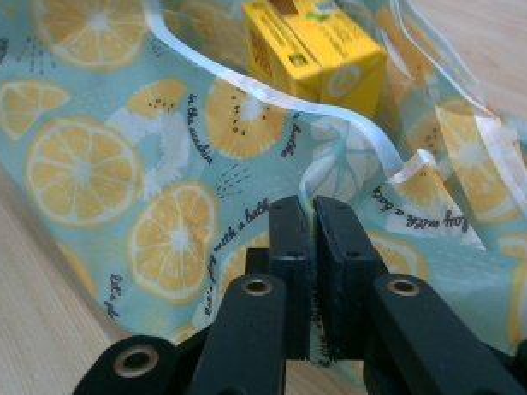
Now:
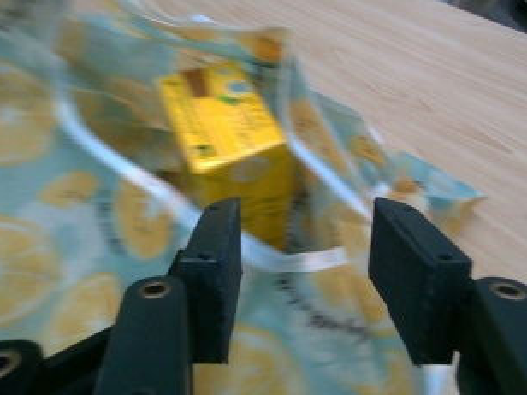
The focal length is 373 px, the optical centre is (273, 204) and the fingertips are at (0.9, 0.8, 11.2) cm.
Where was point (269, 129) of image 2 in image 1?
[360, 40]
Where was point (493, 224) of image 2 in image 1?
out of view
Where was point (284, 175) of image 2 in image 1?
[372, 89]
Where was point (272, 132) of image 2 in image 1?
[365, 43]
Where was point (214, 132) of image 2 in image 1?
[305, 44]
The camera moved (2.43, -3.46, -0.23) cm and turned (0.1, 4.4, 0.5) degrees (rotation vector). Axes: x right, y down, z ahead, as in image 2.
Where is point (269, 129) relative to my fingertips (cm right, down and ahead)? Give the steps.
Match in image 1: (360, 40)
Lens distortion: small
With the camera's turn undone = (360, 40) rotated by (-0.1, -4.4, -0.5) degrees = (329, 43)
Disparity in y = 43 - 129 = -86 px
Pixels from centre = 43 - 204 = -161 px
Depth = (focal length × move down - pixels from centre × move ahead) / disparity = (373 × (-3.46) - (-161) × (-0.23)) / (-86) = (-1290.58 - 37.03) / (-86) = -1327.61 / (-86) = 15.4 cm
Right of the camera = (x - centre x) × depth / focal length = (269 - 273) × 15.4 / 373 = -0.2 cm
Down from the camera = (y - centre y) × depth / focal length = (129 - 204) × 15.4 / 373 = -3.1 cm
From the fingertips = (right, down, depth) - fingertips = (-0.2, -3.1, 15.4) - (0.9, 0.8, 11.2) = (-1.1, -3.9, 4.2) cm
Between the fingers? no
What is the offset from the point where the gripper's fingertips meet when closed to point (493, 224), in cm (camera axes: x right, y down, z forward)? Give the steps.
Match in image 1: out of view, so can't triangulate
Estimated depth ≈ 25.3 cm
Right of the camera ≈ 15.1 cm
Down from the camera ≈ 1.4 cm
From the fingertips = (right, down, depth) - fingertips = (15.1, 1.4, 25.3) - (0.9, 0.8, 11.2) = (14.2, 0.6, 14.1) cm
Between the fingers? no
